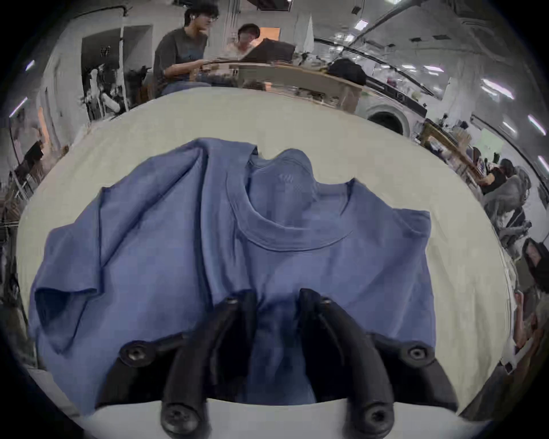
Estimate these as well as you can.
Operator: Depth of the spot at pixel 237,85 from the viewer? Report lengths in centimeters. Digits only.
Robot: 96
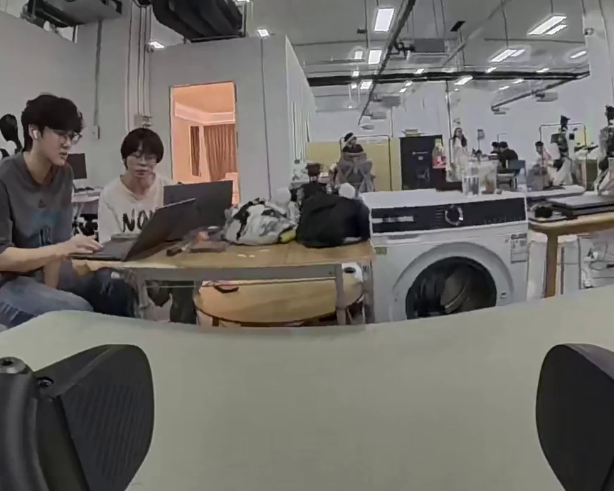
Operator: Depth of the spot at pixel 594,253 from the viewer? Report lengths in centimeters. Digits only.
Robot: 300
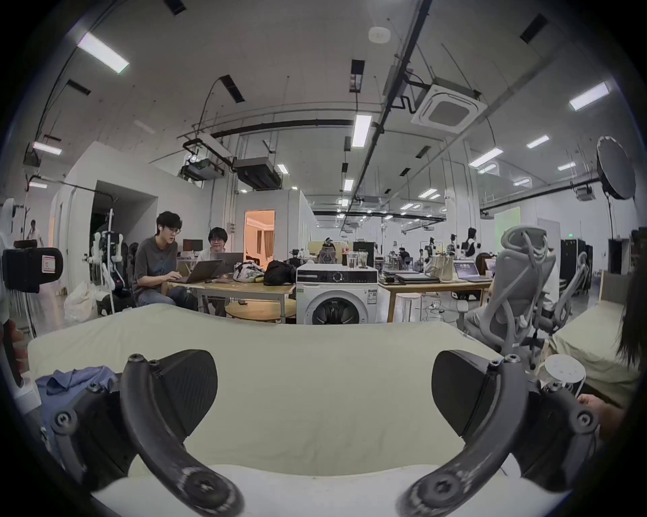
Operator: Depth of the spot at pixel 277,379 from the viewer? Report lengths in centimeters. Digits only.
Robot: 52
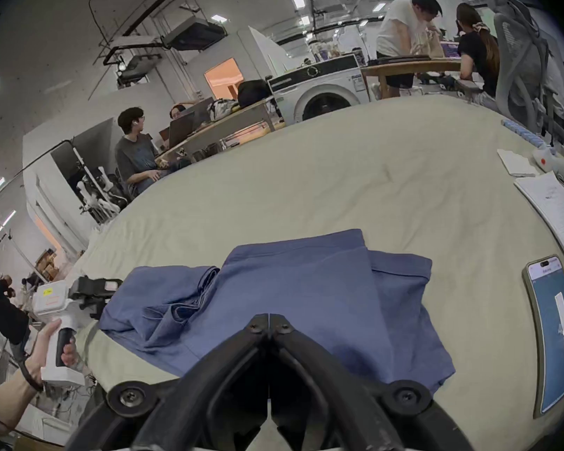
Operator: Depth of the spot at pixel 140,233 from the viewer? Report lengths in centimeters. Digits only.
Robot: 54
